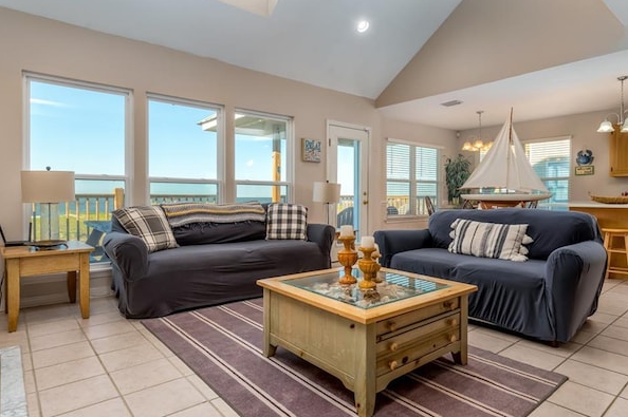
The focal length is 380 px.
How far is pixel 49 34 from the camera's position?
3.31m

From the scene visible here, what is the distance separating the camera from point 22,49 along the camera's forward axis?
3.20 m

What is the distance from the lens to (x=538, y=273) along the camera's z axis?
7.92 feet

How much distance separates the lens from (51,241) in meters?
3.02

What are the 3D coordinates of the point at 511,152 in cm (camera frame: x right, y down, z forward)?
(208, -59, 396)

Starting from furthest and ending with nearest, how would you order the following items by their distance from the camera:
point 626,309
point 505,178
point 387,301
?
point 505,178 → point 626,309 → point 387,301

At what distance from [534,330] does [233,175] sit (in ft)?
11.0

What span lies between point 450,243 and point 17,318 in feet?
11.2

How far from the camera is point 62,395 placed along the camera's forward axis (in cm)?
182

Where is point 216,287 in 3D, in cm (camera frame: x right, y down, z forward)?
(-84, 68, 327)

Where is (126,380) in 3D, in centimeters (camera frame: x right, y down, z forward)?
(-96, 88, 197)

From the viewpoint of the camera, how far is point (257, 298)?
11.5 ft

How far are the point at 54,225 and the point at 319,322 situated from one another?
2.90 meters

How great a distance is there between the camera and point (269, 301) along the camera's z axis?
2.23m

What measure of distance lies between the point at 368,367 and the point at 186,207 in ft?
9.07

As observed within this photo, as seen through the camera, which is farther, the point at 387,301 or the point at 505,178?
the point at 505,178

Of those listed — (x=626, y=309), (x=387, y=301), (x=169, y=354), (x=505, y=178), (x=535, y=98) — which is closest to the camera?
(x=387, y=301)

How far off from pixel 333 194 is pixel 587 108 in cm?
445

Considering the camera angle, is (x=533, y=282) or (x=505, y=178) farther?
(x=505, y=178)

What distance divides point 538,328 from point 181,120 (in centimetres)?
383

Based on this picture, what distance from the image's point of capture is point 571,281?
2199mm

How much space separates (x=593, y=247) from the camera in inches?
97.8

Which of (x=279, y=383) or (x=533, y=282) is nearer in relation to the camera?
(x=279, y=383)
